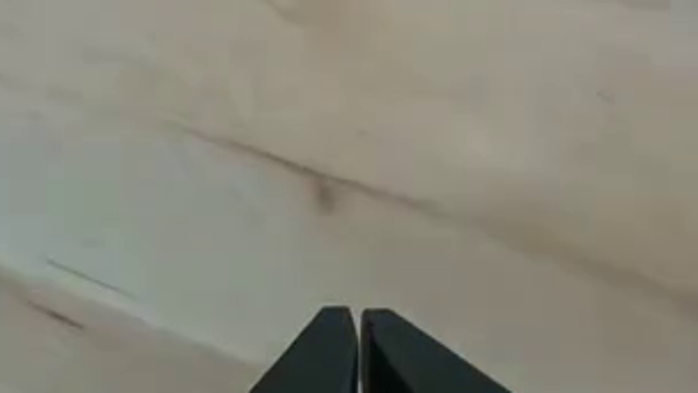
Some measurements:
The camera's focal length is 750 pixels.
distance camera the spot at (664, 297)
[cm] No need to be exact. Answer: 14
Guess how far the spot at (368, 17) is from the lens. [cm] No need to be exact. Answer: 16
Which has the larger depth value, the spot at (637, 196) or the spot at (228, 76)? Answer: spot at (228, 76)
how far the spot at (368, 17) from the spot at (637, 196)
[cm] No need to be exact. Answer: 6
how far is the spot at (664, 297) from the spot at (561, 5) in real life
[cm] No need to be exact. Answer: 6
